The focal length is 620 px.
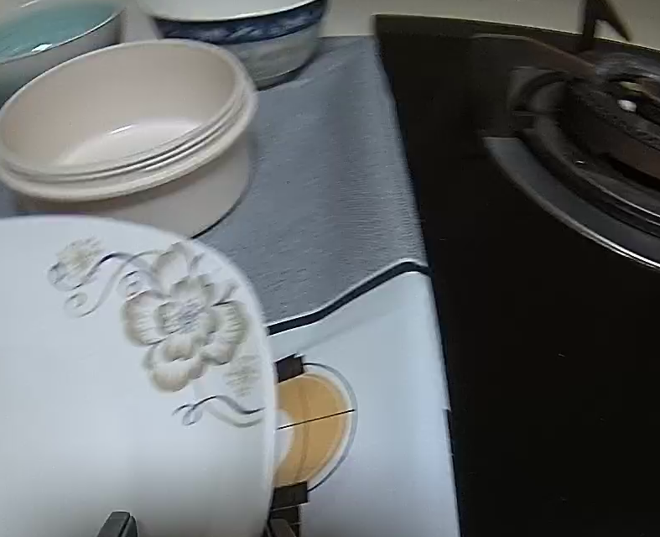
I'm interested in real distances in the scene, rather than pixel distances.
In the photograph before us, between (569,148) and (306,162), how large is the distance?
0.457 feet

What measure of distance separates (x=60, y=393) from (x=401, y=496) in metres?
0.103

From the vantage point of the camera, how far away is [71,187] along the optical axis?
24.0 centimetres

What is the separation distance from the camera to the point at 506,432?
203 millimetres

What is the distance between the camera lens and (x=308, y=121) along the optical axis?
0.342 metres

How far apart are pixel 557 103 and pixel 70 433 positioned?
11.95 inches

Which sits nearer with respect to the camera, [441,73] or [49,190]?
[49,190]

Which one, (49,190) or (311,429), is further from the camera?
(49,190)

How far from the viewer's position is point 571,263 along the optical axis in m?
0.264

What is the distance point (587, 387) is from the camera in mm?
217

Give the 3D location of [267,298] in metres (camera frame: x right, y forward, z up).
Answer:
(-0.024, 0.244, -0.012)

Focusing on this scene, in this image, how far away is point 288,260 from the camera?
25.8 centimetres

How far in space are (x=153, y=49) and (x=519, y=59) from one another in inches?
7.35

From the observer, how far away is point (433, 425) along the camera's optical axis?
0.588 feet

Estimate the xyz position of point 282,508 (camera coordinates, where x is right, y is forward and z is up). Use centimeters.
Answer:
(-1.3, 17.3, -6.9)

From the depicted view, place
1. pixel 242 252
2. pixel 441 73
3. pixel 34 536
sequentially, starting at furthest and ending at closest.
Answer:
pixel 441 73 > pixel 242 252 > pixel 34 536

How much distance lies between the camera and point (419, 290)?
20.9 cm

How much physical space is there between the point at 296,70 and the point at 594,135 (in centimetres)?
18.5

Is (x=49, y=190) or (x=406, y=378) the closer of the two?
(x=406, y=378)

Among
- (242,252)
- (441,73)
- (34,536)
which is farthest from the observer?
(441,73)

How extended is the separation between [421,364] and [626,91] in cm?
21.9

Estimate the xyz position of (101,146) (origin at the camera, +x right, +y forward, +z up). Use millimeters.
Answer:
(-121, 326, 70)

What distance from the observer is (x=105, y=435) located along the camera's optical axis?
16.0 cm
